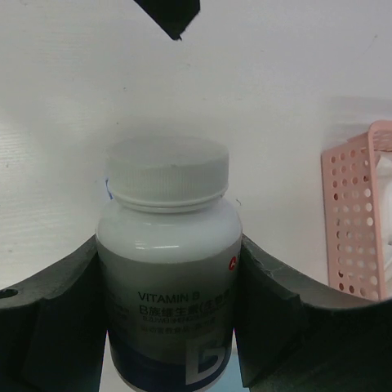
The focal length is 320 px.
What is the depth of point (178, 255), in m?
0.089
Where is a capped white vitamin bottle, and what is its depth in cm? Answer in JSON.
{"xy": [171, 269], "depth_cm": 9.0}
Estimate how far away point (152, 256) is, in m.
0.089
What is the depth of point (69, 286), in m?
0.082
